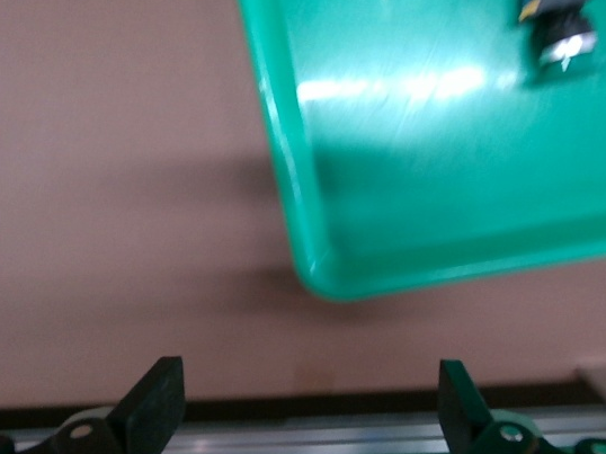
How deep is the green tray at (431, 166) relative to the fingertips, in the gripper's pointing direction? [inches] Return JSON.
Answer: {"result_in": 5.0}
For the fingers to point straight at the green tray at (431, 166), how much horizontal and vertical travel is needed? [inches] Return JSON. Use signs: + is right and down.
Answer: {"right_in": 2.7, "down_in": -3.0}
